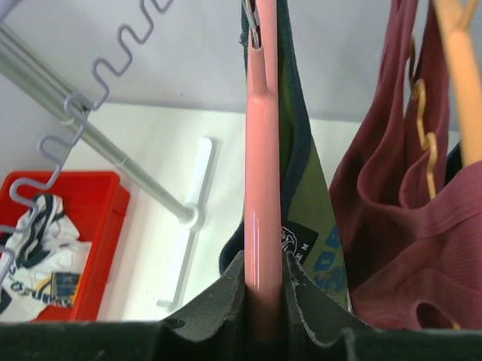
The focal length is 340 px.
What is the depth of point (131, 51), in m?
0.68
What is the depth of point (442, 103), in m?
0.23
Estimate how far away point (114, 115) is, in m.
0.85
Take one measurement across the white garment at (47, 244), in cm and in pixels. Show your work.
Actual size ≈ 24.3 cm
Endpoints: (41, 310), (53, 195)
Size in the image = √((53 − 41)² + (310 − 195)²) = 116 px
